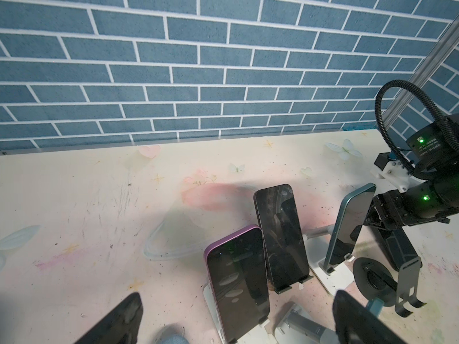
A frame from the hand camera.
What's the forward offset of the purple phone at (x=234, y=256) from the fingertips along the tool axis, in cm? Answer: 9.8 cm.
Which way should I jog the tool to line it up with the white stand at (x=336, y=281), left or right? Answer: Right, that's it.
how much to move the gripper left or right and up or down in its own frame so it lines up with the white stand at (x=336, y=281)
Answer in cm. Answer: The alignment correction needed for the white stand at (x=336, y=281) in the gripper frame is 19.4 cm to the right and 22.4 cm down.
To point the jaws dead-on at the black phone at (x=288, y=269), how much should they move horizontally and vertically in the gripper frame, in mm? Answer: The sideways and vertical offset from the gripper's axis to the black phone at (x=288, y=269) is 86 mm to the right and 159 mm down.
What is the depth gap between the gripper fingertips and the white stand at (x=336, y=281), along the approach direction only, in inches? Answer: 7.5 in.
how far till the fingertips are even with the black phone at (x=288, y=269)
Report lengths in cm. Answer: 15.9 cm ahead.
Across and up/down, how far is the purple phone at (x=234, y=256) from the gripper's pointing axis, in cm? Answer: It's 0.1 cm to the right and 7.1 cm down in the gripper's frame.
